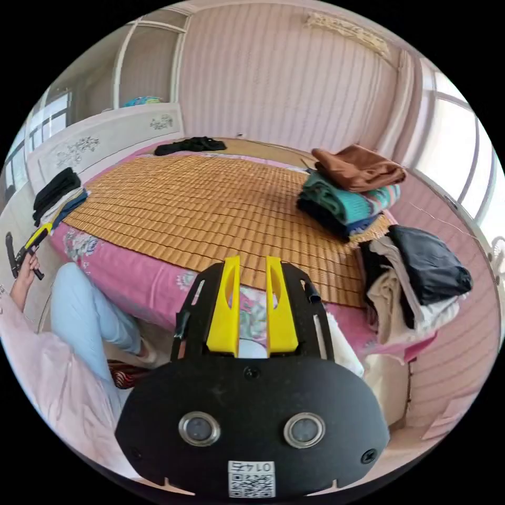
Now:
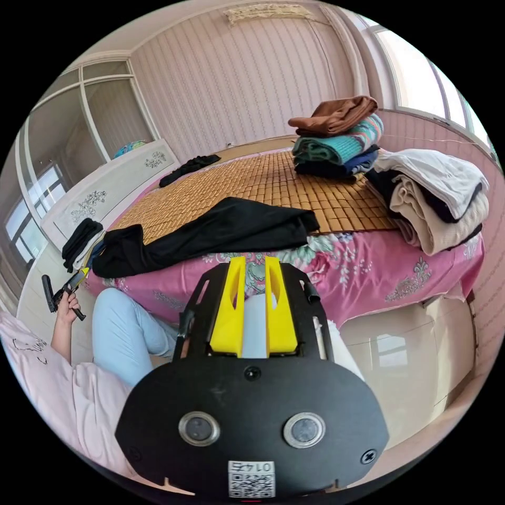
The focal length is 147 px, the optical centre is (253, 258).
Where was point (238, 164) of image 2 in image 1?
[242, 165]
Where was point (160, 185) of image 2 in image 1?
[155, 153]
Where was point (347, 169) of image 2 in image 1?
[347, 229]
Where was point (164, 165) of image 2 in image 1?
[168, 131]
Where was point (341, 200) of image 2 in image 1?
[328, 261]
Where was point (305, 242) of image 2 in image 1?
hidden
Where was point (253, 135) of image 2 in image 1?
[266, 136]
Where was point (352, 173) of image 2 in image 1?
[348, 235]
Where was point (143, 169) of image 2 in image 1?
[146, 128]
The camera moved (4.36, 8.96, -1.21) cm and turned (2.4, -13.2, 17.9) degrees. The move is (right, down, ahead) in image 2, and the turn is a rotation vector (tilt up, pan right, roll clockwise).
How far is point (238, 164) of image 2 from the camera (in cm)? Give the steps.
In image 1: (242, 165)
Lens distortion: too large to triangulate
Depth by eye ≈ 76.6 cm
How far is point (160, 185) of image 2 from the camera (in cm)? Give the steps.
In image 1: (155, 153)
Lens distortion: too large to triangulate
Depth by eye ≈ 106.9 cm
